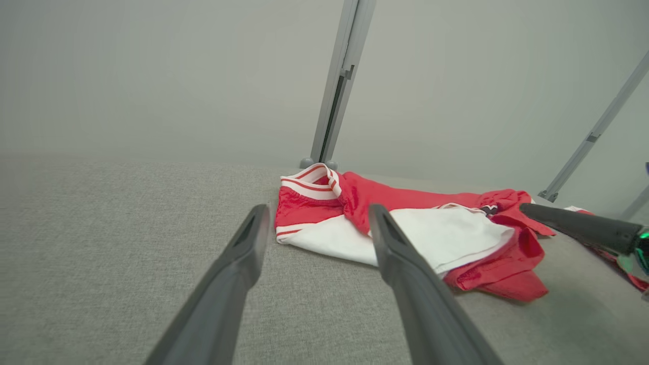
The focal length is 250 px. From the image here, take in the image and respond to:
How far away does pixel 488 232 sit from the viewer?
0.838 ft

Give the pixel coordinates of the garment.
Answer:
[405,228]

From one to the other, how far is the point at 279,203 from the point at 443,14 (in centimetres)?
63.9

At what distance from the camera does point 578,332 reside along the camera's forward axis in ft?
0.715

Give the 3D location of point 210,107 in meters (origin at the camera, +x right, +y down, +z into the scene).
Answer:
(-0.273, -0.200, 0.579)

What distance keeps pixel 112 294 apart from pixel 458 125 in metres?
0.866

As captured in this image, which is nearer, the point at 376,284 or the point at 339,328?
the point at 339,328

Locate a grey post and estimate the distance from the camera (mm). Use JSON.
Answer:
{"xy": [340, 81], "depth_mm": 639}

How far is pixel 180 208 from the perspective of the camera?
0.791 feet

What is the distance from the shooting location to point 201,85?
0.549 m

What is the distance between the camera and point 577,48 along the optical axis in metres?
0.702

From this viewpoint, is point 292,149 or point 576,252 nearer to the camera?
point 576,252

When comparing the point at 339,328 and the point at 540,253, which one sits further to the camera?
the point at 540,253

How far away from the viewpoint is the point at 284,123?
64.6 centimetres

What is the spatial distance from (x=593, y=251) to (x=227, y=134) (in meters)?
0.747

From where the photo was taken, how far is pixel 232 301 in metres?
0.065

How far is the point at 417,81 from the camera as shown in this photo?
666 mm

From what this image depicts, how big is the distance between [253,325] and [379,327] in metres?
0.089

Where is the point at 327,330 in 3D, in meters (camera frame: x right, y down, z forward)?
(0.000, 0.094, 0.169)
